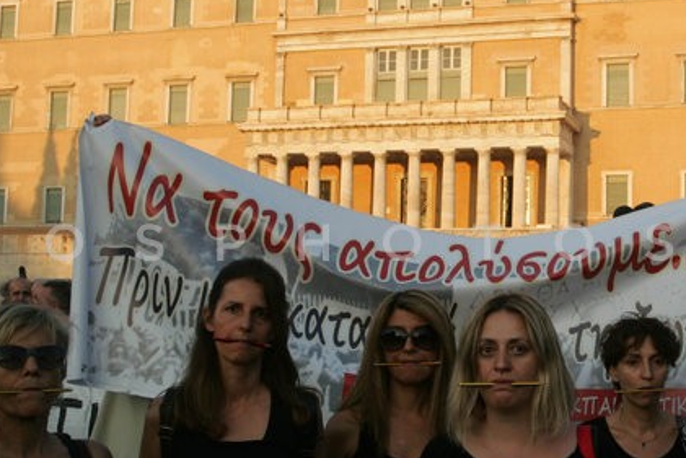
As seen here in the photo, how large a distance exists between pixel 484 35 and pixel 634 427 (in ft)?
124

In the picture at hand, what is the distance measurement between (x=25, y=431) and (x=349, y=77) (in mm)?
39778

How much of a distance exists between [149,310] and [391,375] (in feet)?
5.20

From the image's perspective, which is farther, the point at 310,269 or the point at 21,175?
the point at 21,175

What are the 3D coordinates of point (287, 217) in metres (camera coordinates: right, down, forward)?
(-0.23, -0.05, 5.26)

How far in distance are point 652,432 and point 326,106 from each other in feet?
125

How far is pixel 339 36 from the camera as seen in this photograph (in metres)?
42.5

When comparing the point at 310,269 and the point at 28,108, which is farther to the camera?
the point at 28,108

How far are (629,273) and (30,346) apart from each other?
2724 mm

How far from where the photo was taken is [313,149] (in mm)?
41360

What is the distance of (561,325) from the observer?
5.16m

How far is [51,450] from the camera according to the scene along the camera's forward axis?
3234mm

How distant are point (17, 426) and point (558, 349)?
1.35 metres

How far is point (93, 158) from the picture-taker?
16.7 ft

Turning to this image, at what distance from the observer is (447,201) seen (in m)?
38.9

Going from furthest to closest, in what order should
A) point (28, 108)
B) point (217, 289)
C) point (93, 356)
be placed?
1. point (28, 108)
2. point (93, 356)
3. point (217, 289)

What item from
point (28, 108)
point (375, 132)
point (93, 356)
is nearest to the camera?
point (93, 356)

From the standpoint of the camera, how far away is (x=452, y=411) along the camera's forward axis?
313cm

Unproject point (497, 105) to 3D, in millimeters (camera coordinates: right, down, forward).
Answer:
(4822, -3868, 38920)

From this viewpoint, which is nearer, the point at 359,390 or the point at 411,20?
the point at 359,390

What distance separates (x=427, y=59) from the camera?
4168 cm

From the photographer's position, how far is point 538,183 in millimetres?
39748

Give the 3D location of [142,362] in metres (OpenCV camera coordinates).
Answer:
(-0.76, 0.51, 4.89)
